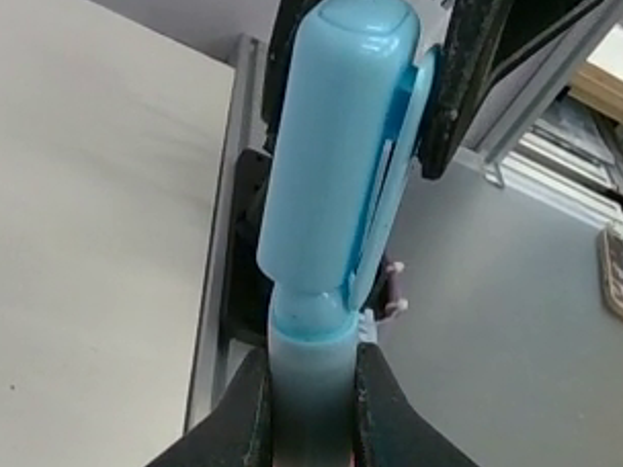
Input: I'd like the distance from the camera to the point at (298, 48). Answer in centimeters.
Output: approximately 9.8 centimetres
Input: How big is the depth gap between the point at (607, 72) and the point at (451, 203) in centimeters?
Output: approximately 31.3 centimetres
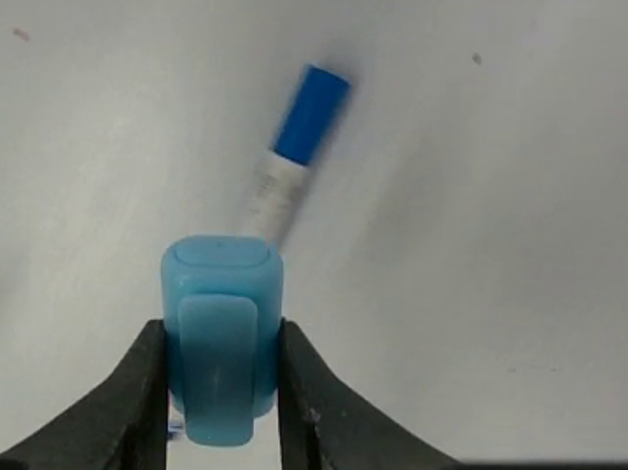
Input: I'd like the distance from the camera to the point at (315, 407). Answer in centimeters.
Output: approximately 9.6 centimetres
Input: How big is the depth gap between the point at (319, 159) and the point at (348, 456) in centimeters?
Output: approximately 15.9 centimetres
